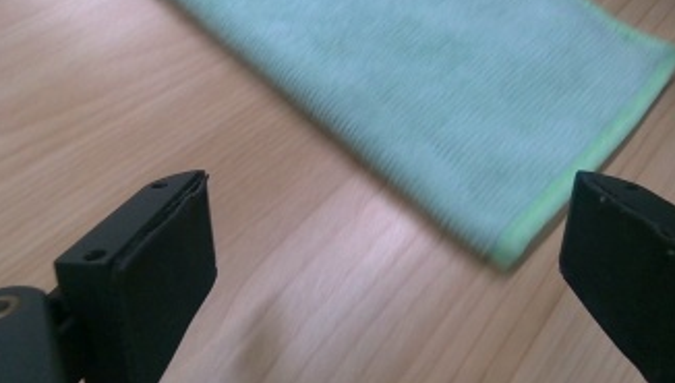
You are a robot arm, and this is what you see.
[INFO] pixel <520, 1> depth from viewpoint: 193 mm
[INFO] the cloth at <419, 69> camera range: 175 mm
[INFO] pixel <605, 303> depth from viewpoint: 81 mm
